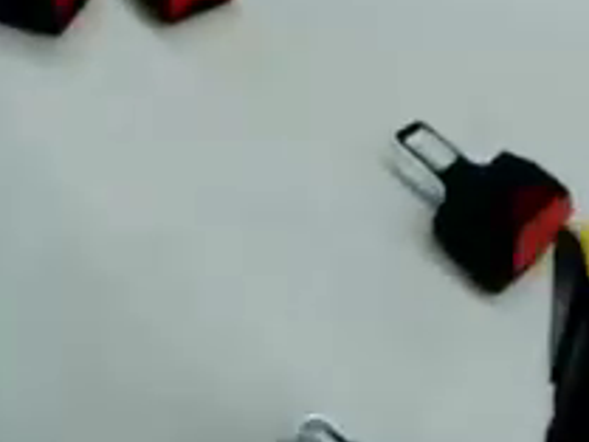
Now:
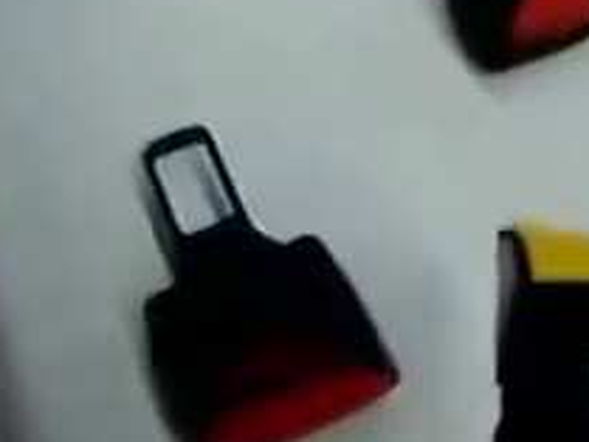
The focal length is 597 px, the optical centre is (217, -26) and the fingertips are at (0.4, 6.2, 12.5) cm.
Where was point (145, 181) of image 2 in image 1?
out of view
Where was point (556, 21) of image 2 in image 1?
[539, 244]
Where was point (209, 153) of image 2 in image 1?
[328, 434]
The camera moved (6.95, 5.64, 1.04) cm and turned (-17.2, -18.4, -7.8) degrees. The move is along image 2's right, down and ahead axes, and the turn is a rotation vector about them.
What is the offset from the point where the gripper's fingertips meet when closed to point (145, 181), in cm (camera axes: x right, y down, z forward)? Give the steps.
Match in image 1: out of view, so can't triangulate
Depth by eye ≈ 16.2 cm
Right of the camera ≈ -2.1 cm
Down from the camera ≈ 5.9 cm
Offset = (right, down, depth) − fingertips = (-2.1, 5.9, 16.2) − (0.4, 6.2, 12.5) = (-2.5, -0.3, 3.7) cm
Would closing now pinch that exact spot? no
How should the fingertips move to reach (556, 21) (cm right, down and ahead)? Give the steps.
Match in image 1: (539, 244)
Lens distortion: too large to triangulate
Depth by eye ≈ 15.9 cm
Right of the camera ≈ 10.2 cm
Down from the camera ≈ 1.4 cm
Offset = (right, down, depth) − fingertips = (10.2, 1.4, 15.9) − (0.4, 6.2, 12.5) = (9.8, -4.8, 3.4) cm
Would closing now pinch that exact spot? no
